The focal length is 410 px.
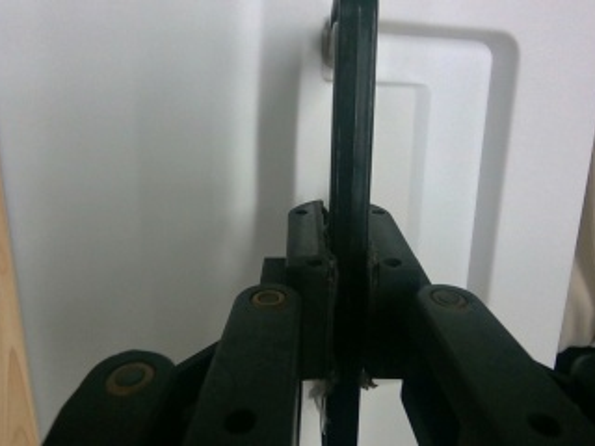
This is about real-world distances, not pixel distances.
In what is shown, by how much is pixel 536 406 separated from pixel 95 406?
0.190 ft

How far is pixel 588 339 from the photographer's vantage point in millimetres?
389

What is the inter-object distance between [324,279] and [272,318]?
14 millimetres

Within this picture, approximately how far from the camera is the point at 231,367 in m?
0.06

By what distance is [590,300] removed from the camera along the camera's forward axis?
1.206ft

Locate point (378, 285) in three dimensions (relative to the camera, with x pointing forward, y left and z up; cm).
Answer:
(8.0, -1.6, -1.2)

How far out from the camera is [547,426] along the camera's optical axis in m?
0.05

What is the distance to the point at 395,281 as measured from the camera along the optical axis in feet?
0.26

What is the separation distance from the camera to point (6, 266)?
31.4cm

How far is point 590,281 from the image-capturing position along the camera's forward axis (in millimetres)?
362

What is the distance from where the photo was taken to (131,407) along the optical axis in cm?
5.4

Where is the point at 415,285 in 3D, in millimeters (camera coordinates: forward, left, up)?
(80, -23, -12)

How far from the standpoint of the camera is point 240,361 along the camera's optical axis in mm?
60

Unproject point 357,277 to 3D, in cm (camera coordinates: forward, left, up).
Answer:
(8.6, -1.3, -1.2)
